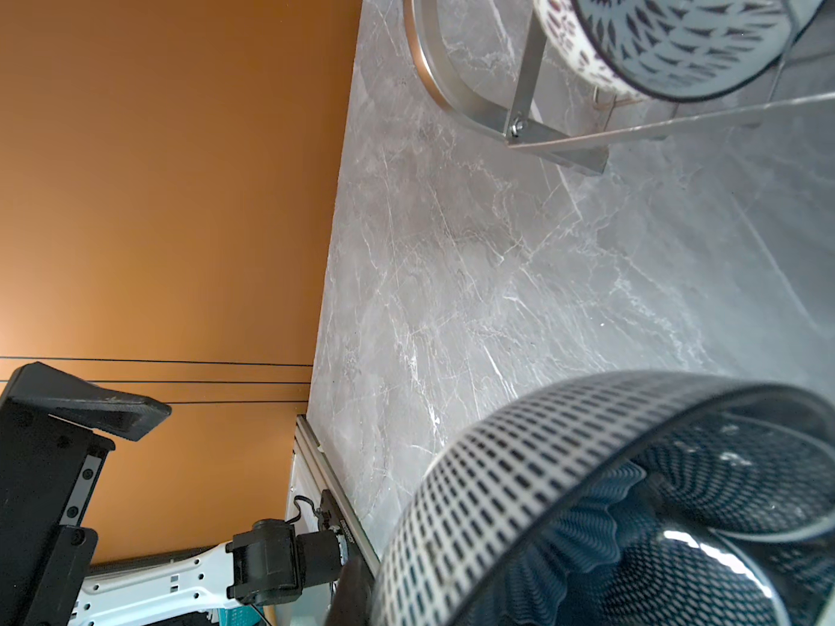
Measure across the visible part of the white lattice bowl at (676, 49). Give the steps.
Actual span: about 7.8 cm
Edge pixels: (558, 49), (783, 49)
Span in the image = 783 - 558 = 225 px
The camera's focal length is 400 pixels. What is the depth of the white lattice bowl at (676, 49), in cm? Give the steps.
Depth = focal length * actual span / span in the image = 400 * 7.8 / 225 = 13.9 cm
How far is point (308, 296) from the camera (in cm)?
76.6
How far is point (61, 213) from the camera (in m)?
0.579
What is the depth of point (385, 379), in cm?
49.0
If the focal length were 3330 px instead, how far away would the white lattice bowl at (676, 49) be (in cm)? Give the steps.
Depth = focal length * actual span / span in the image = 3330 * 7.8 / 225 = 115.4 cm
